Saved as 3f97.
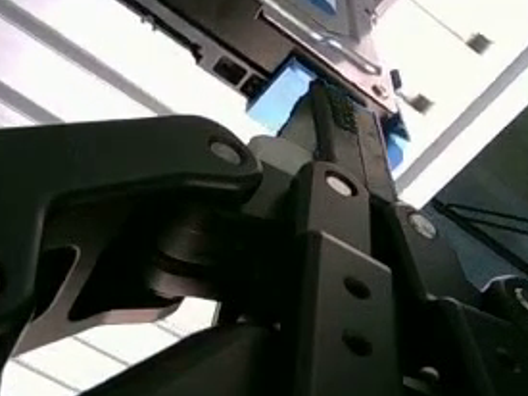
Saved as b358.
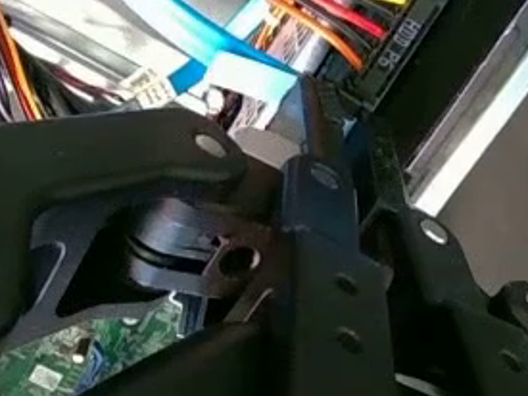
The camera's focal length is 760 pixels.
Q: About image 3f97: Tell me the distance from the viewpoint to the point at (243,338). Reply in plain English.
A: 8.7 centimetres.
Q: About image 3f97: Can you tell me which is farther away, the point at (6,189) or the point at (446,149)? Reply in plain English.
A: It would be the point at (446,149).
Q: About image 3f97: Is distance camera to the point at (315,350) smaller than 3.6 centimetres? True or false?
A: False.
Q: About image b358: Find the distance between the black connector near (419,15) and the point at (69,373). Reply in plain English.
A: roughly 26.8 centimetres
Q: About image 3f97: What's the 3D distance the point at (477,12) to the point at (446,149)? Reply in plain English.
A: Looks like 7.2 centimetres.
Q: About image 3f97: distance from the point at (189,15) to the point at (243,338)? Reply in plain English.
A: Approximately 12.1 centimetres.
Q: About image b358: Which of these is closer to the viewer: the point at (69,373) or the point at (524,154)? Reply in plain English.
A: The point at (524,154) is the nearer one.
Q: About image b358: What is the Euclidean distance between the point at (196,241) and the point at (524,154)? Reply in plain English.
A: Looks like 18.5 centimetres.
